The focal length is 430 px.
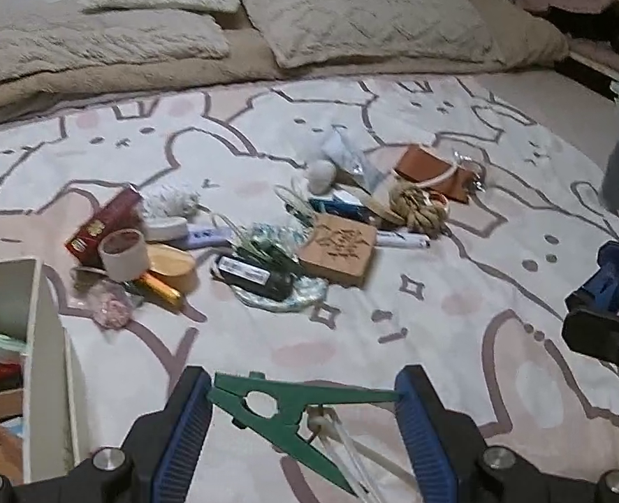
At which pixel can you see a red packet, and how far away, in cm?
(105,221), 36.8 cm

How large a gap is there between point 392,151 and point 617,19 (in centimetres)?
121.7

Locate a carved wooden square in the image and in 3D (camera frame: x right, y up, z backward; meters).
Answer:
(339, 249), at (0.029, 0.002, -0.410)

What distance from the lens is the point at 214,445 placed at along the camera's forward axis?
10.41 inches

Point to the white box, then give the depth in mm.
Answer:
[42,347], 203 mm

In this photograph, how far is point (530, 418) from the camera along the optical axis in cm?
28.6

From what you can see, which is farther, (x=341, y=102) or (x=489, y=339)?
(x=341, y=102)

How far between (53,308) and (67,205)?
0.286 metres

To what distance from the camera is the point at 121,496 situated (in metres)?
0.067

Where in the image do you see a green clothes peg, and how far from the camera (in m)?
(297,406), 0.110 m

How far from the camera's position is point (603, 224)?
532 millimetres

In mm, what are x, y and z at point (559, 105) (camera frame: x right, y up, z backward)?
(648, 385, -935)

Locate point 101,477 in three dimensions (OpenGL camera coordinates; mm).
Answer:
(-39, -43, -66)

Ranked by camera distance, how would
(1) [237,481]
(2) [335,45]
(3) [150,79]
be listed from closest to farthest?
(1) [237,481], (3) [150,79], (2) [335,45]

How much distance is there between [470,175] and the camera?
1.800ft

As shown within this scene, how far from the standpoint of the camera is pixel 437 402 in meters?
0.095

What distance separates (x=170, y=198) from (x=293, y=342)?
0.218 metres

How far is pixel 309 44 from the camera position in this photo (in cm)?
89.7

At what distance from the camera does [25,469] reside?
5.11 inches

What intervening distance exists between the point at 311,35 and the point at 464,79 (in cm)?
38.1

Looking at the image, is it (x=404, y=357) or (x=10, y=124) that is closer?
(x=404, y=357)

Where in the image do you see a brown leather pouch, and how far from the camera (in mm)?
(434, 169), 555 mm
